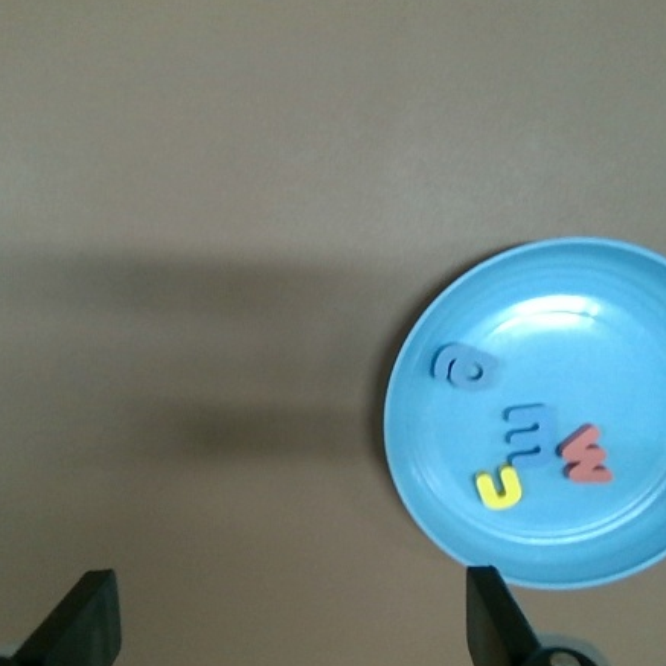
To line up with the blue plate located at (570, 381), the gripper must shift right.
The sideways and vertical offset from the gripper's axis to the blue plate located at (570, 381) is 5.8 inches to the right and 1.1 inches up.
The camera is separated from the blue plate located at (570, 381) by 13.0 inches.
